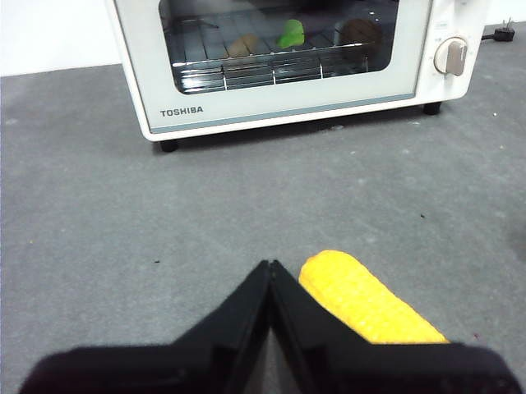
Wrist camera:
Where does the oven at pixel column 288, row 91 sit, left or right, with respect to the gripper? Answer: right
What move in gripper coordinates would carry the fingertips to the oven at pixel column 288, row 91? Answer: right by 18 millimetres, up by 39 millimetres and forward by 295 millimetres
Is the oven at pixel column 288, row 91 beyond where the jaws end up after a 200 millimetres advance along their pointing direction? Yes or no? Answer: yes
